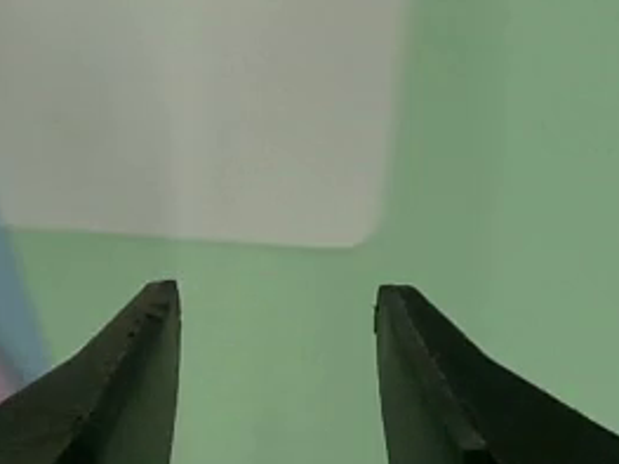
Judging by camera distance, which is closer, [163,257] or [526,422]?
[526,422]

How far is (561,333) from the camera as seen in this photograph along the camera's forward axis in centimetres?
35.0

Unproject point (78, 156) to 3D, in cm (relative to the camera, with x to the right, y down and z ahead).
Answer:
(-7.1, -2.3, 28.4)

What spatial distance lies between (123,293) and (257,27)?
9.5 centimetres

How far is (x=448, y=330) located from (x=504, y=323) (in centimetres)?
22.9

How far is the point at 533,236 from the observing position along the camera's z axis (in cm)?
33.8

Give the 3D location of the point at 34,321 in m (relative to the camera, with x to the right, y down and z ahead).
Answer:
(-0.086, 0.028, 0.290)

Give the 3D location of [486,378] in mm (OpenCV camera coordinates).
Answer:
(19, 16, 103)

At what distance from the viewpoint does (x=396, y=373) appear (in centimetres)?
12.3

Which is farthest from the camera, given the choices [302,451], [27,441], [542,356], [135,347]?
[542,356]

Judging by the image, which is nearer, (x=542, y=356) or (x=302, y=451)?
(x=302, y=451)

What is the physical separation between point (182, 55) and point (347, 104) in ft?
0.19

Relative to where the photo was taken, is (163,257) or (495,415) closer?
(495,415)

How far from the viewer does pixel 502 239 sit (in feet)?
1.10

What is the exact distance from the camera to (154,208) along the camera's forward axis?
0.966 feet

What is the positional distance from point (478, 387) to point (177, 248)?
0.686 ft

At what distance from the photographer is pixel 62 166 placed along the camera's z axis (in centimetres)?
28.3

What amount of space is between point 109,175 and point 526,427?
0.719 ft

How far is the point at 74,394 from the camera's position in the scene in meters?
0.10

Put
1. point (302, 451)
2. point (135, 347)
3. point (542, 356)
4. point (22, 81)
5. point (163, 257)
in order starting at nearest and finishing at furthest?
point (135, 347) → point (22, 81) → point (163, 257) → point (302, 451) → point (542, 356)

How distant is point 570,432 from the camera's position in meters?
0.09

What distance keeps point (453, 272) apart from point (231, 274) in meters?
0.08

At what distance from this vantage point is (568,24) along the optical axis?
1.068ft
